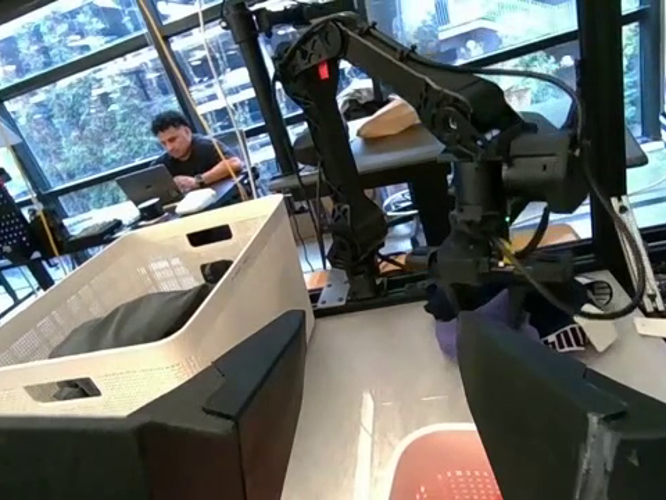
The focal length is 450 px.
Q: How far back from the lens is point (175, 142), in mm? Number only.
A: 2510
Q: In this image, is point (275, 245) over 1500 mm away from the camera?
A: no
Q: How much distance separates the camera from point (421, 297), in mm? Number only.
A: 727
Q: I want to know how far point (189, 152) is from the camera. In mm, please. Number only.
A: 2533
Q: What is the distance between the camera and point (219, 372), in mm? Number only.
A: 73
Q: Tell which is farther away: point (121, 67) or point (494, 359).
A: point (121, 67)
